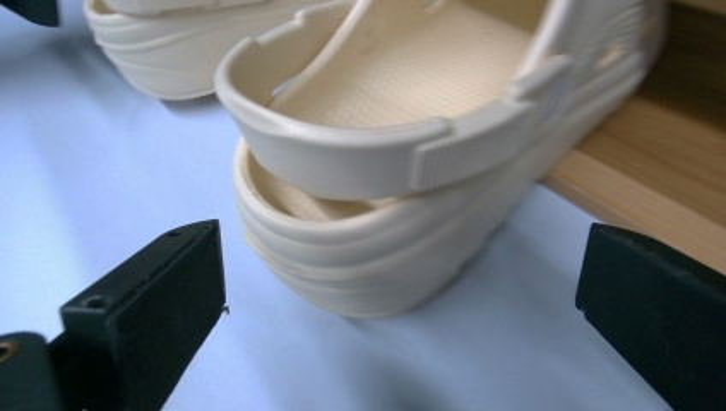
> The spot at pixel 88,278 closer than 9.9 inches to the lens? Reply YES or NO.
YES
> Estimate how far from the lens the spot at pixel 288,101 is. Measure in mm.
156 millimetres
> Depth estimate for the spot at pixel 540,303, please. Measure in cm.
14.0 centimetres
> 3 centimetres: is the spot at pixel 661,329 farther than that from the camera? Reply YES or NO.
YES
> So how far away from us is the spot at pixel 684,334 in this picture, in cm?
6.5 centimetres
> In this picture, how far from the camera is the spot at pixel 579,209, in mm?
162 millimetres
